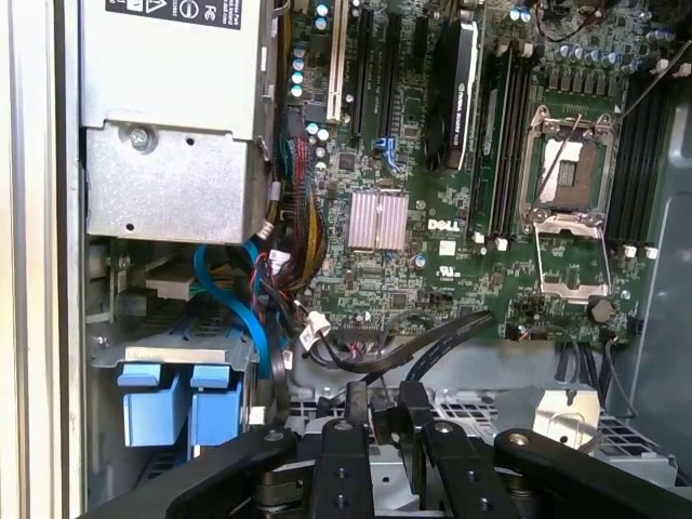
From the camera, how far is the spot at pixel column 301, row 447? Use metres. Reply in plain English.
In this image, the depth of the spot at pixel column 301, row 447 is roughly 0.114 m.

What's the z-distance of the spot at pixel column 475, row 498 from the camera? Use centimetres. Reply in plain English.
The estimated depth of the spot at pixel column 475, row 498 from the camera is 8.2 cm.

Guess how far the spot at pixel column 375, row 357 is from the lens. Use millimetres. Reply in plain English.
The distance from the camera to the spot at pixel column 375, row 357 is 343 mm.

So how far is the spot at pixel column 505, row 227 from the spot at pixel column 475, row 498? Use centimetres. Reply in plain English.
The segment joining the spot at pixel column 505, row 227 and the spot at pixel column 475, row 498 has a length of 28.6 cm.

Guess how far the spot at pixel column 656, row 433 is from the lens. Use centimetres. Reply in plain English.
Seen from the camera, the spot at pixel column 656, row 433 lies at a depth of 36.4 cm.

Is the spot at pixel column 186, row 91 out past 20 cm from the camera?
nope

